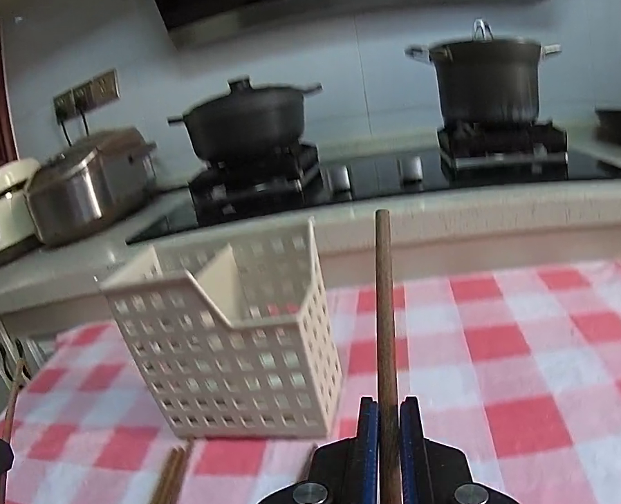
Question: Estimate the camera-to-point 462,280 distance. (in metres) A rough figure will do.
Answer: 0.50

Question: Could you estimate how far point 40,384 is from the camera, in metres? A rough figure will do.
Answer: 0.49

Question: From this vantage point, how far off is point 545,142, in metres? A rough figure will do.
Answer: 0.63

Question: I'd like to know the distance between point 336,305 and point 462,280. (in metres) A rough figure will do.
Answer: 0.16

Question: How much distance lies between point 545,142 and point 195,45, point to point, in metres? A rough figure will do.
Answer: 0.82

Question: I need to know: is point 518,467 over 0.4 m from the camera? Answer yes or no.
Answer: no

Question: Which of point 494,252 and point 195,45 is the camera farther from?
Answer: point 195,45

